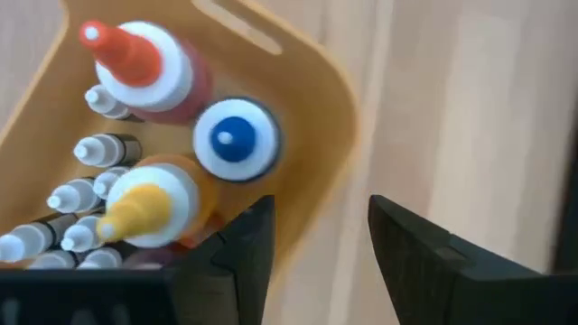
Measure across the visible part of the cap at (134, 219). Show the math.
Physical span ~ 1.3 cm
Endpoints: (128, 192), (138, 235)
Span in the image = sqrt((138 - 128)**2 + (235 - 192)**2) = 44 px
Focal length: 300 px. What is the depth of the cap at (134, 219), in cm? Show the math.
Distance from the camera = focal length * physical span / span in the image = 300 * 1.3 / 44 = 8.9 cm
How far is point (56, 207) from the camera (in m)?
0.15
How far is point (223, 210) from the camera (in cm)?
18.7
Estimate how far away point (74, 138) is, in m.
0.18
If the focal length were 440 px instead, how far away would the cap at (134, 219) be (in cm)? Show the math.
Distance from the camera = focal length * physical span / span in the image = 440 * 1.3 / 44 = 13.0 cm
